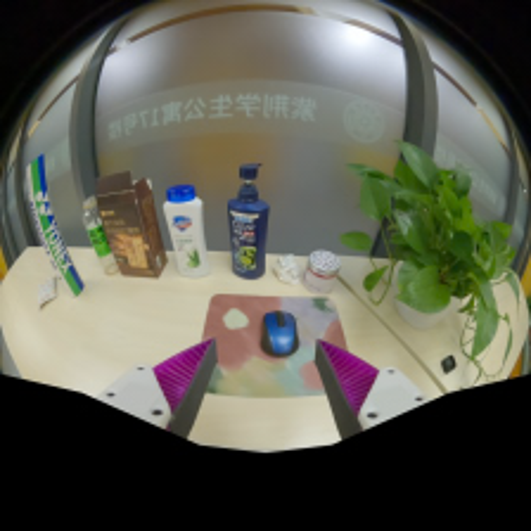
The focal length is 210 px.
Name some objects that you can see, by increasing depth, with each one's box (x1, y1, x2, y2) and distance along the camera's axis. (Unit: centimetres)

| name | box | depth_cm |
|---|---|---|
| colorful mouse pad | [204, 294, 346, 398] | 29.9 |
| blue computer mouse | [261, 311, 299, 356] | 31.0 |
| brown box | [95, 171, 168, 277] | 32.1 |
| green clear plastic bottle | [83, 197, 119, 275] | 34.6 |
| white bottle with blue cap | [164, 185, 209, 277] | 35.1 |
| dark blue pump bottle | [228, 164, 270, 280] | 36.1 |
| small round jar | [303, 249, 341, 294] | 40.1 |
| crumpled white paper | [273, 254, 299, 284] | 45.2 |

